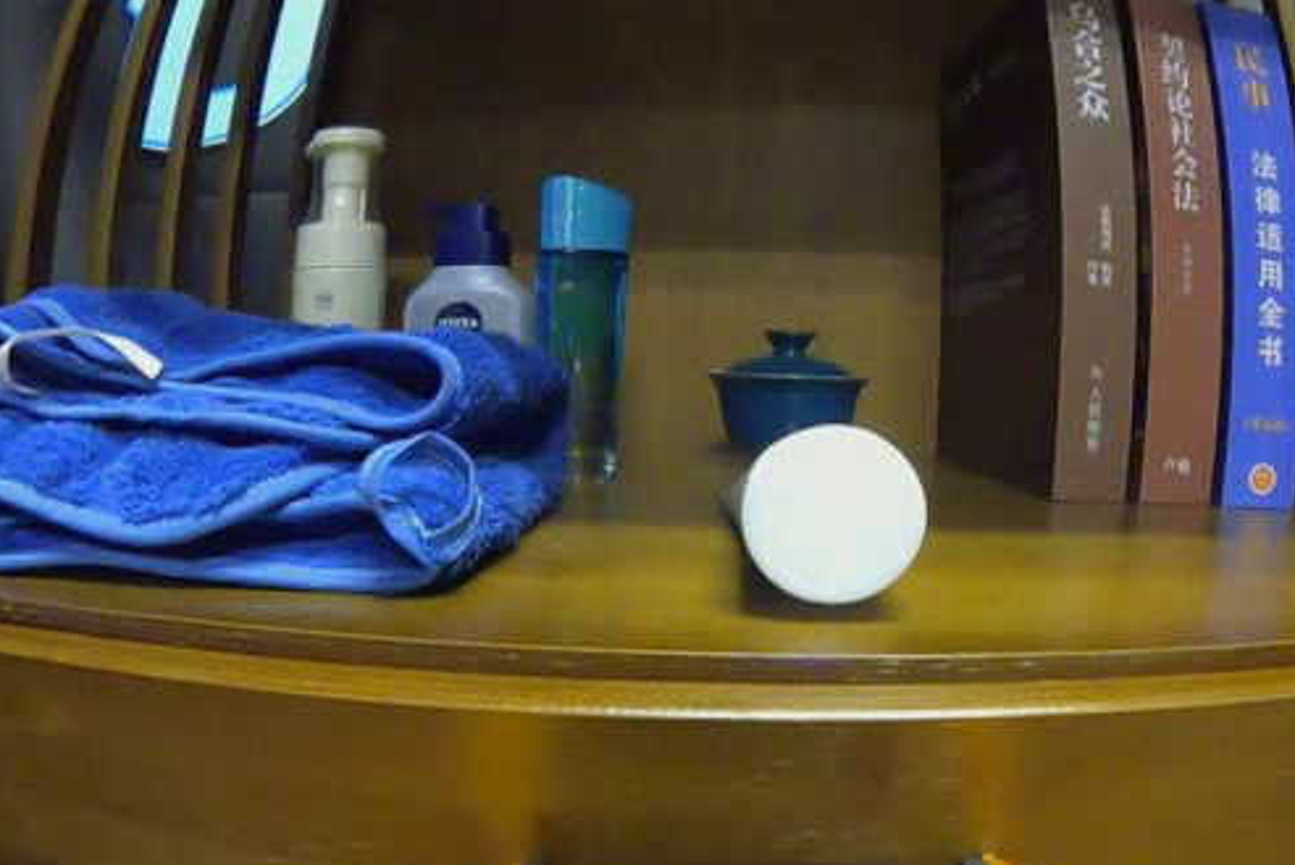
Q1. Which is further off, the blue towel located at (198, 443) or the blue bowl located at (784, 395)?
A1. blue bowl

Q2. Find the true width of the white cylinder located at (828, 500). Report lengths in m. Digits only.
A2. 0.037

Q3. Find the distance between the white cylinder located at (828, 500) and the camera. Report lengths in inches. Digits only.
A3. 6.4

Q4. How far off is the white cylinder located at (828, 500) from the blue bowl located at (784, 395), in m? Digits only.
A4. 0.217

